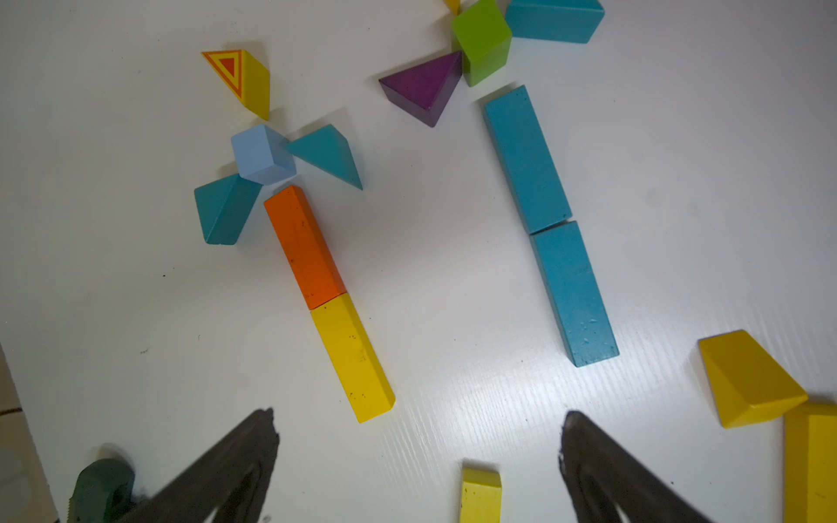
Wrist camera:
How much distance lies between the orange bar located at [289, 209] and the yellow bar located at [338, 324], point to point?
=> Roughly 9.2 cm.
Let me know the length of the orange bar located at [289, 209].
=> Roughly 8.8 cm.
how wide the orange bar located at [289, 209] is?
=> Roughly 3.2 cm.
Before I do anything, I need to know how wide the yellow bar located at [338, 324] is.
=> Roughly 3.3 cm.
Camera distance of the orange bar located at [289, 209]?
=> Roughly 22.8 cm.
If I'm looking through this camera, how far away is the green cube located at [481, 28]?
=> Roughly 18.5 cm.
